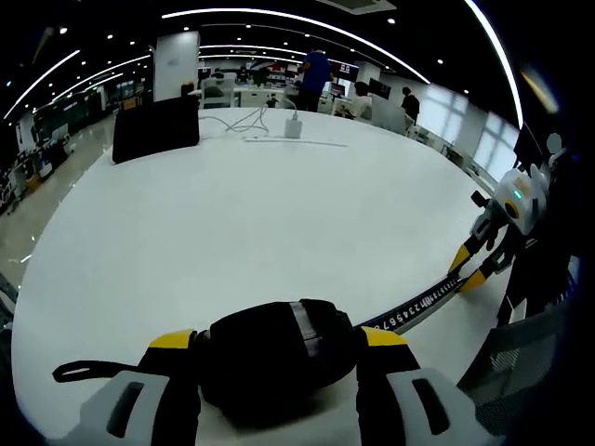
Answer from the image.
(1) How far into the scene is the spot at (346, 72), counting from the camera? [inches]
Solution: Depth: 143.6 in.
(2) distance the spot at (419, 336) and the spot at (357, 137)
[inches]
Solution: It's about 27.0 in.
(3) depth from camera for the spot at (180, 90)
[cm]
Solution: Roughly 326.2 cm from the viewpoint.
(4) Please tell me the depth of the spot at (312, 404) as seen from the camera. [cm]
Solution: I'd say 10.0 cm.
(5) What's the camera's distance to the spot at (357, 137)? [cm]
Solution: Depth: 63.4 cm.
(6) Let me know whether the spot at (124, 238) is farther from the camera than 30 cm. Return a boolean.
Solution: false
